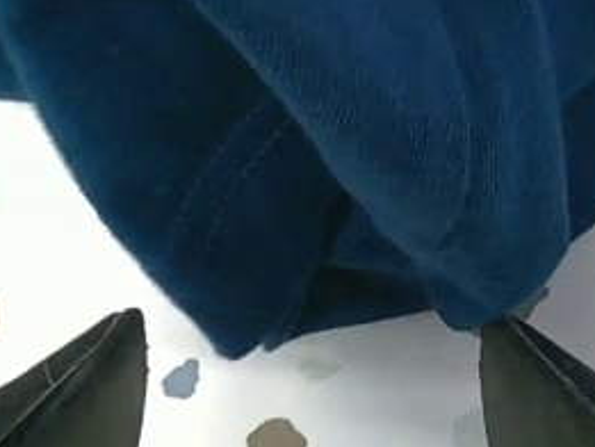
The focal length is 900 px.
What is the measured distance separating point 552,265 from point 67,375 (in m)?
0.069

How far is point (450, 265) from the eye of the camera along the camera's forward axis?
119 millimetres

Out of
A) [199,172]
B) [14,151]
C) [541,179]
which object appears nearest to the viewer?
[541,179]

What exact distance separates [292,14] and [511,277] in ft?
0.175

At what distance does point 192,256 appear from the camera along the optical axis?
0.481 feet

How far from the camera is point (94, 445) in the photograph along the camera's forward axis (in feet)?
0.376

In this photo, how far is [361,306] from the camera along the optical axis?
0.159 metres

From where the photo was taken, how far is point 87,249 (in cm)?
18.8

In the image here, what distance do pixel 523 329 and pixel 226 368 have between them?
2.81 inches

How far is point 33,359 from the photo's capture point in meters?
0.202

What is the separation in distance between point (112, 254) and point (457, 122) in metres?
0.102

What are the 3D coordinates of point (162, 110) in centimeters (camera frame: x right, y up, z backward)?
(-2.0, 1.6, -13.2)

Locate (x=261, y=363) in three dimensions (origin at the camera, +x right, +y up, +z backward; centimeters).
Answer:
(-0.7, -2.8, -18.1)

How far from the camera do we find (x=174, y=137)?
5.35 inches

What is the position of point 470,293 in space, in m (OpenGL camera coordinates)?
(0.026, -0.010, -0.132)

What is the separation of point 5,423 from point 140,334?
0.160 feet

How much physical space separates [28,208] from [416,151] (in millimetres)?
114

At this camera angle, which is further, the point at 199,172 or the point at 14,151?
the point at 14,151

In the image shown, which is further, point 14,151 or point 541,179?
point 14,151

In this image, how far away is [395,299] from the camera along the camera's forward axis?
15.9cm

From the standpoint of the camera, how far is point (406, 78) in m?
0.100

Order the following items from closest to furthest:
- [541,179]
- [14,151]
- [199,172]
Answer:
[541,179]
[199,172]
[14,151]
